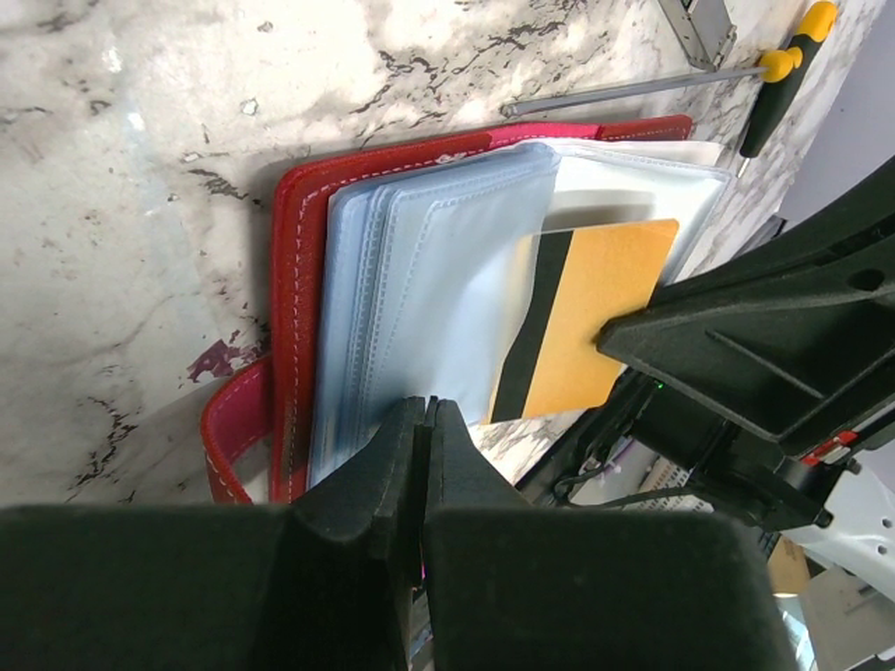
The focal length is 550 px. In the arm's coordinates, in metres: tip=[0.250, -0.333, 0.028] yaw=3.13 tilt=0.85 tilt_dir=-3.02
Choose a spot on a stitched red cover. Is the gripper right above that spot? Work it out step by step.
Stitched red cover: pixel (259, 401)
Going straight down, the gripper lands at: (387, 383)
Gap right in the image ~ -0.037 m
Gap up in the image ~ 0.028 m, ignoring height (the point only appears below the landing spot because of the viewpoint)
Image right, in the arm's axes = (cos(yaw), sin(yaw)) = (cos(3.13), sin(3.13)) = (-1.000, 0.012)
Image up, in the arm's axes = (-sin(yaw), cos(yaw)) = (-0.012, -1.000)
Move = gap right * image right + gap up * image up = -0.037 * (-1.000, 0.012) + 0.028 * (-0.012, -1.000) = (0.037, -0.028) m
Goal = tip + move = (0.250, -0.333) + (0.037, -0.028) = (0.287, -0.361) m
Length of the move = sqrt(0.037**2 + (-0.028)**2) = 0.046 m
Lined up (within 0.02 m)? 0.046 >= 0.02, so no
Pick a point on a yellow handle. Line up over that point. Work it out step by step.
Yellow handle: pixel (818, 21)
Going straight down, the gripper lands at: (387, 383)
Gap right in the image ~ 0.283 m
Gap up in the image ~ 0.043 m
Image right, in the arm's axes = (cos(yaw), sin(yaw)) = (cos(3.13), sin(3.13)) = (-1.000, 0.012)
Image up, in the arm's axes = (-sin(yaw), cos(yaw)) = (-0.012, -1.000)
Move = gap right * image right + gap up * image up = 0.283 * (-1.000, 0.012) + 0.043 * (-0.012, -1.000) = (-0.284, -0.040) m
Goal = tip + move = (0.250, -0.333) + (-0.284, -0.040) = (-0.034, -0.373) m
Length of the move = sqrt((-0.284)**2 + (-0.040)**2) = 0.287 m
Already lined up (within 0.02 m)? 0.287 >= 0.02, so no
